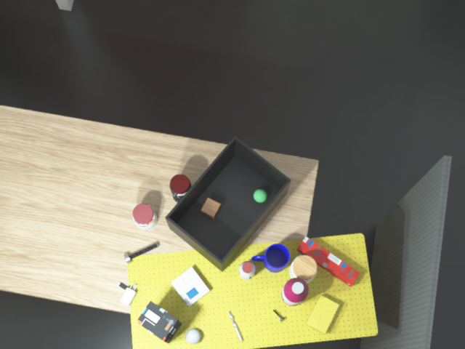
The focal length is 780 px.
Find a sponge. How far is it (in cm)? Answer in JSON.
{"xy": [322, 314], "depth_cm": 217.8}
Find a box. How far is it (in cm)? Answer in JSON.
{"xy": [190, 286], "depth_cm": 219.5}
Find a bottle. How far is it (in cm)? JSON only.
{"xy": [294, 291], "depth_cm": 204.7}
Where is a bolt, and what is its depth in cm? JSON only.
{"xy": [136, 254], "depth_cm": 222.6}
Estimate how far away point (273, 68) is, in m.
3.221
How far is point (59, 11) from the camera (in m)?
3.281
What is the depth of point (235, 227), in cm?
226.4
